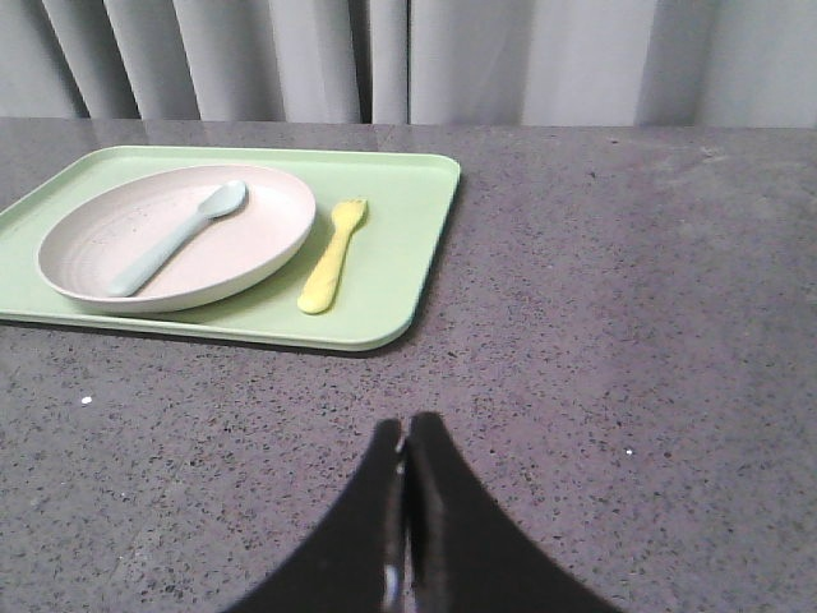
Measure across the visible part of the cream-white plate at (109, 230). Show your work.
True size ~ 19.2 cm
Edge pixels: (41, 274), (314, 205)
Size in pixels = sqrt((314 - 41)**2 + (274 - 205)**2) = 282 px
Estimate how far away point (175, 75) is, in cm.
74.2
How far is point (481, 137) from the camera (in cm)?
62.6
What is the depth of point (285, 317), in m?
0.408
